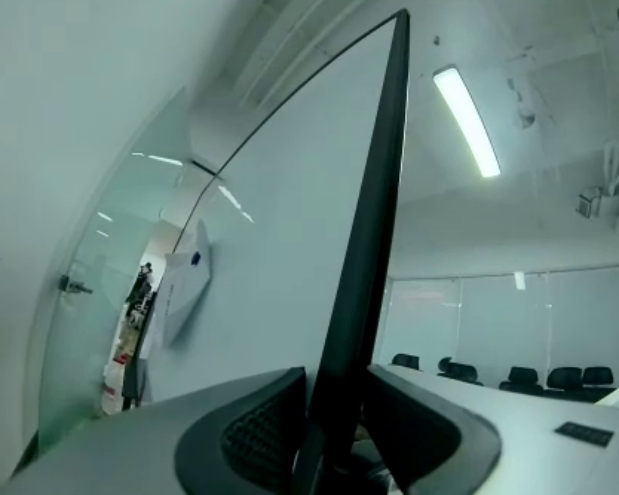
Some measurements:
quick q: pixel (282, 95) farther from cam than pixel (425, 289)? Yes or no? No
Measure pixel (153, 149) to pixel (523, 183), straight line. 363 cm
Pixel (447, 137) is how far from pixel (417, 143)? 35 cm
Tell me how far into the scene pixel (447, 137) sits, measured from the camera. 211 cm
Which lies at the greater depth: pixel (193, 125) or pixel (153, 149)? Pixel (193, 125)
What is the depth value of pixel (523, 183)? 198 cm
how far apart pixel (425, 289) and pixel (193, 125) 347 cm
